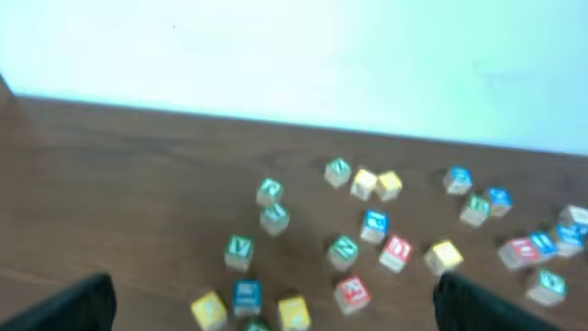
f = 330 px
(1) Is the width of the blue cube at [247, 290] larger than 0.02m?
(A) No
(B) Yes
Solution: B
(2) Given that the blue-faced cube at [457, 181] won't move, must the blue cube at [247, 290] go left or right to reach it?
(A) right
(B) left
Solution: A
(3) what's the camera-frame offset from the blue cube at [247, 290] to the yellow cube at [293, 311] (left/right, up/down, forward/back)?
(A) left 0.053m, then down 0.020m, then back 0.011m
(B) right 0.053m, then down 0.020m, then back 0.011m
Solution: B
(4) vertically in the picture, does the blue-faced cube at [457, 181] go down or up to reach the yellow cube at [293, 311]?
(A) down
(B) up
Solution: A
